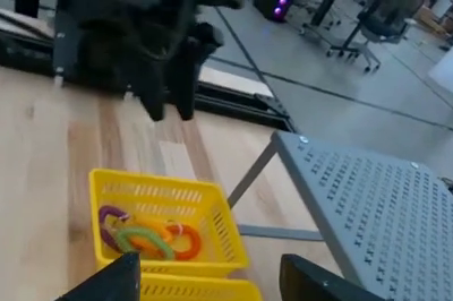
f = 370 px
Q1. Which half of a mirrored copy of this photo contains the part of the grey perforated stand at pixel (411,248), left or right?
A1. Left

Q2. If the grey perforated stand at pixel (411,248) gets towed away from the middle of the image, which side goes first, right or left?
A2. Right

